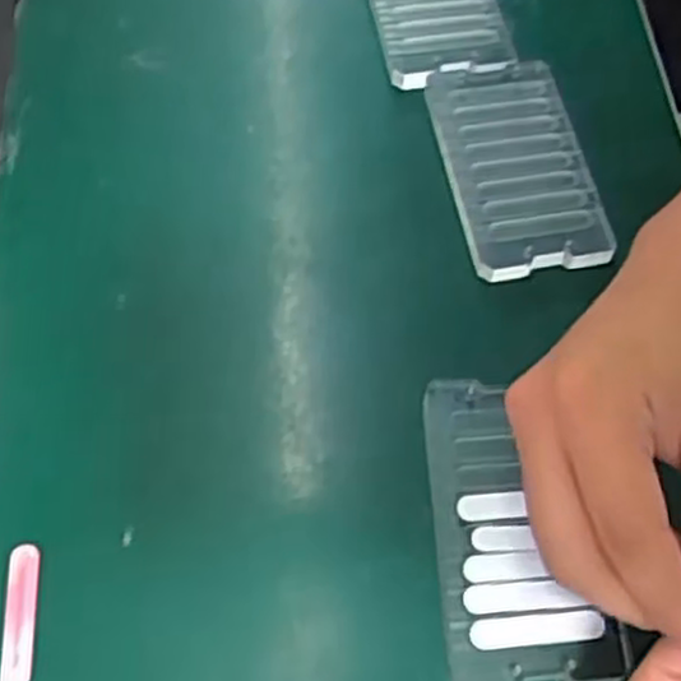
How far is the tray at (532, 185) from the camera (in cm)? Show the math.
Endpoints: (491, 71), (550, 268)
True size ~ 10.4 cm
Size in the image = sqrt((550 - 491)**2 + (268 - 71)**2) = 206 px
Focal length ~ 940 px
Distance = focal length * true size / size in the image = 940 * 10.4 / 206 = 47.5 cm
